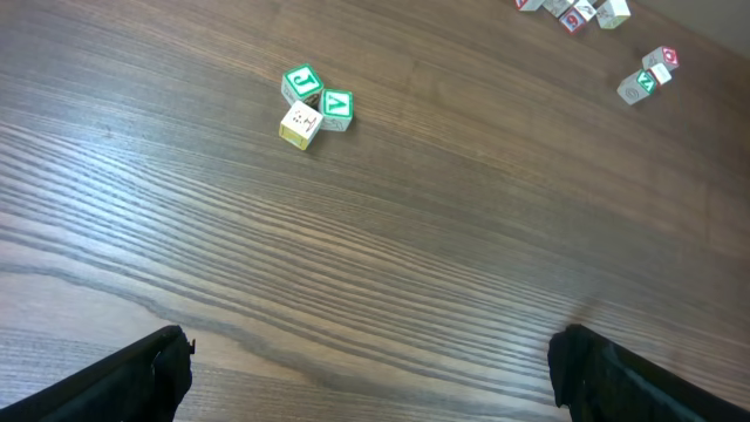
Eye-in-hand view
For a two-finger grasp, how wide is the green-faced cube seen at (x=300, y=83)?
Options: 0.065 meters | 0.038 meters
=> 0.038 meters
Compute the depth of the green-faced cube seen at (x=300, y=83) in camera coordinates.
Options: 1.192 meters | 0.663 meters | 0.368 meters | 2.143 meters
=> 0.368 meters
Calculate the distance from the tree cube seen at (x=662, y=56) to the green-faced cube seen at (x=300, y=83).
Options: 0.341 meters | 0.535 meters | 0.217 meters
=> 0.535 meters
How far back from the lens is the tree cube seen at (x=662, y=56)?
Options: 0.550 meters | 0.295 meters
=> 0.550 meters
